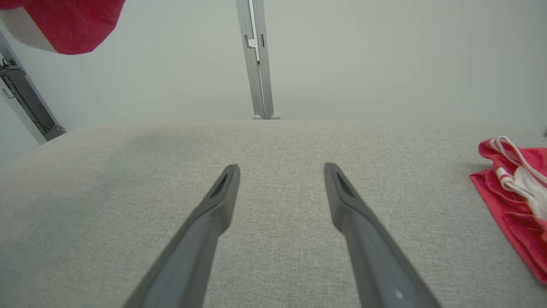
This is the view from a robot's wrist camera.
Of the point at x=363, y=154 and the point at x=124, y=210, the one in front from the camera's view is the point at x=124, y=210.
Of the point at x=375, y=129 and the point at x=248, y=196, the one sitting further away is the point at x=375, y=129.
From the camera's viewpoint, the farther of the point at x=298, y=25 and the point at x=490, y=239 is the point at x=298, y=25.
